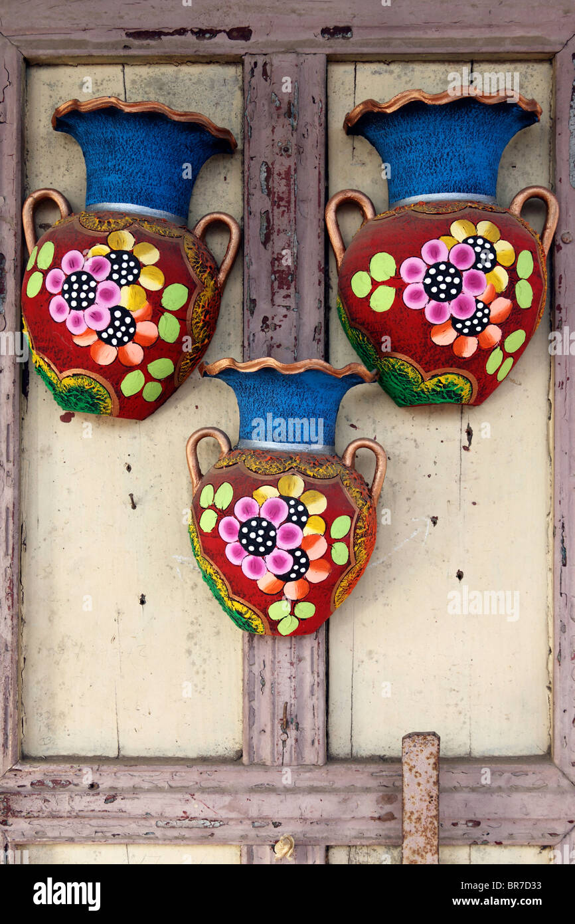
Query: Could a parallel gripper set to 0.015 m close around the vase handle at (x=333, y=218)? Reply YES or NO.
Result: NO
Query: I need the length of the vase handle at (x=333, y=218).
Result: 0.07 m
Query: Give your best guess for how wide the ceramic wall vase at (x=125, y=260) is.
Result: 0.16 m
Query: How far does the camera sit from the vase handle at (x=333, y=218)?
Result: 0.83 m
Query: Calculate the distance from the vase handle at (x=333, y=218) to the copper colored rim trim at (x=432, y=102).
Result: 0.12 m
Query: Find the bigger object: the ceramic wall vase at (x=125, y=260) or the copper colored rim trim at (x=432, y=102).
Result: the ceramic wall vase
